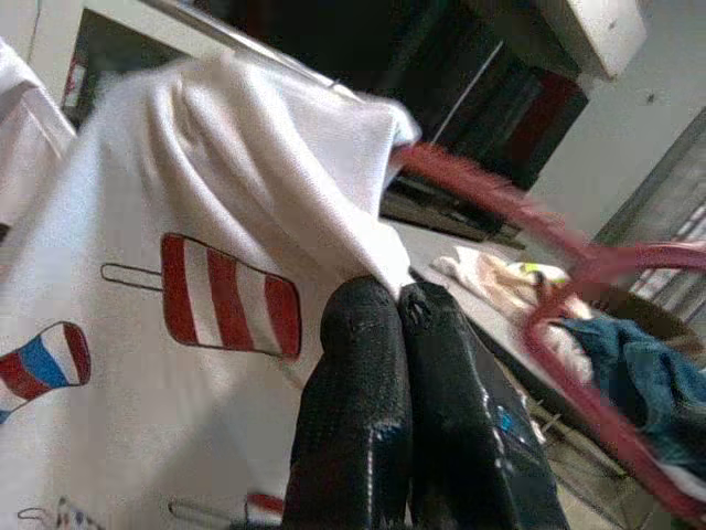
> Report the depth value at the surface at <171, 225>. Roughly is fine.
13 cm
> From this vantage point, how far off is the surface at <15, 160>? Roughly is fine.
34 cm
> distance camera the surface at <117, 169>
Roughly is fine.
14 cm
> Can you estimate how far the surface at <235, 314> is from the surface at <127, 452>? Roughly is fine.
9 cm
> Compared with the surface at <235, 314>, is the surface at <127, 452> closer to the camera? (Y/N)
N
